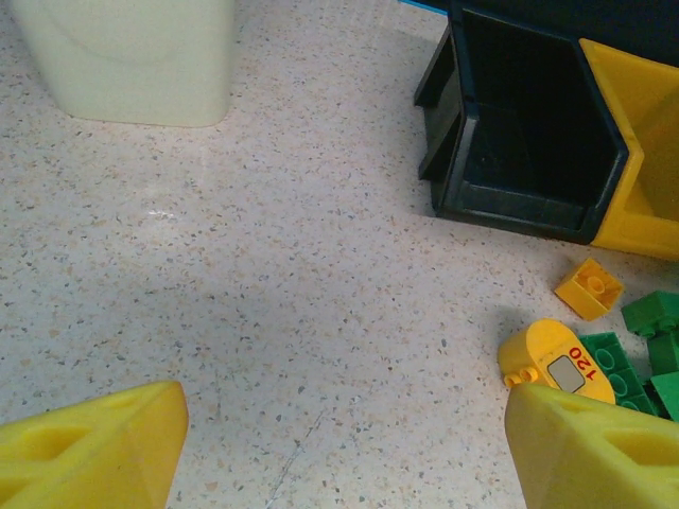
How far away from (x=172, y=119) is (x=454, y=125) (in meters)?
0.195

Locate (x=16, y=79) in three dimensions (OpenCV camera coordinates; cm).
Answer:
(-22.5, -12.2, 28.5)

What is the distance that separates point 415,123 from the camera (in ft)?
1.192

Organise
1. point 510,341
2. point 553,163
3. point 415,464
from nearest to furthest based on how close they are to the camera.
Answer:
point 415,464
point 510,341
point 553,163

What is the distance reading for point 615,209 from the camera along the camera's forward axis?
287 millimetres

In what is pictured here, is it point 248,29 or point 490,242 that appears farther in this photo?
point 248,29

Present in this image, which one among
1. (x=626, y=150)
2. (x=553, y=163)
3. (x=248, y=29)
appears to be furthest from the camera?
(x=248, y=29)

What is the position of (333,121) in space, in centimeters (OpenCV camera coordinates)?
(-0.5, -10.9, 34.0)

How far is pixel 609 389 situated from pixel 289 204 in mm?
225

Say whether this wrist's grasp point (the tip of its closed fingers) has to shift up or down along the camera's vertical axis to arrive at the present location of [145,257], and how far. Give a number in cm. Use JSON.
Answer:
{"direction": "up", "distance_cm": 3.2}

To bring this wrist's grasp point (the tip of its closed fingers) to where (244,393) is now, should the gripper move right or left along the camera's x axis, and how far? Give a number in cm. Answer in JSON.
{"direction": "left", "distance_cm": 5.1}

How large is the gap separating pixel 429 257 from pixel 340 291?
0.240 feet

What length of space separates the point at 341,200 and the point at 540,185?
0.584 ft

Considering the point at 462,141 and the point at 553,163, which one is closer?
the point at 462,141

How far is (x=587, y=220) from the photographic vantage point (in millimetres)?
288

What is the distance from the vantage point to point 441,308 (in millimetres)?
272

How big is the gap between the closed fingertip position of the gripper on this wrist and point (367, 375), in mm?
149

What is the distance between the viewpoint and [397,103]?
37.2cm

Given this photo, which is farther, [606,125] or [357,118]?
[357,118]

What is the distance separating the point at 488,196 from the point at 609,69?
0.661 ft

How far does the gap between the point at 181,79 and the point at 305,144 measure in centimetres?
9.7

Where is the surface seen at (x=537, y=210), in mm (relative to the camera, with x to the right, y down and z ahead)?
(137, -30, 285)

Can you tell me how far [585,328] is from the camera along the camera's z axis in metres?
0.292

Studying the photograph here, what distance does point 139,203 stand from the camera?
0.259 m

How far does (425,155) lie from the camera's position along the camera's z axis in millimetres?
320

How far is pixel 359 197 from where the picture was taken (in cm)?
30.4

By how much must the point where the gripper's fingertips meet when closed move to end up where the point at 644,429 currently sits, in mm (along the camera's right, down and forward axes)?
(50, -5, -25)
